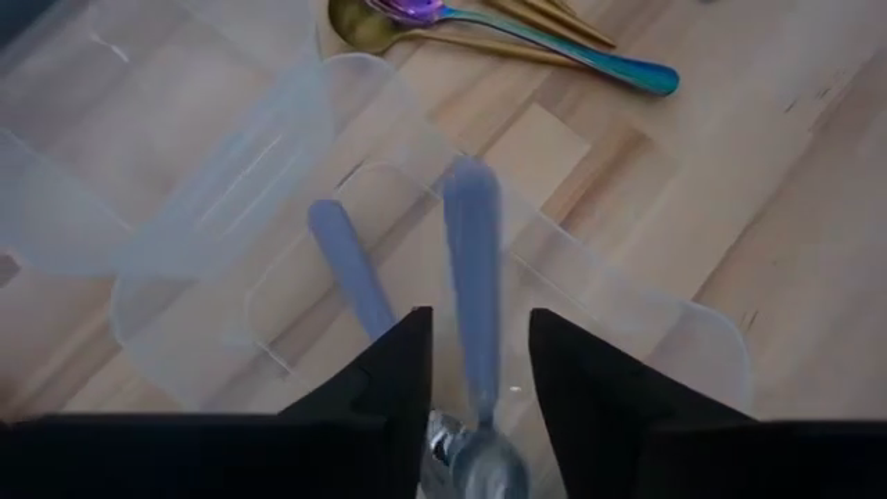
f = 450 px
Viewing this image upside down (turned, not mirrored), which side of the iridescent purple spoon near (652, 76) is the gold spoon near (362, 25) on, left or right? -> right
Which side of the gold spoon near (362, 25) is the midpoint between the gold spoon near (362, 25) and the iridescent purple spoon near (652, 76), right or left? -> right
